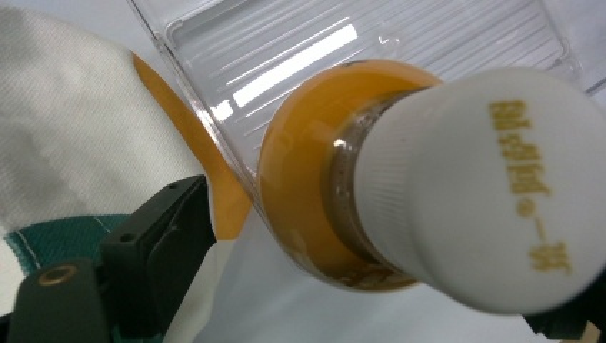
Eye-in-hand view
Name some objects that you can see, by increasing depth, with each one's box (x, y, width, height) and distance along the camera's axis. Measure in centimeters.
- white cloth: [0, 7, 202, 307]; 10.2 cm
- clear plastic tray: [130, 0, 449, 197]; 19.3 cm

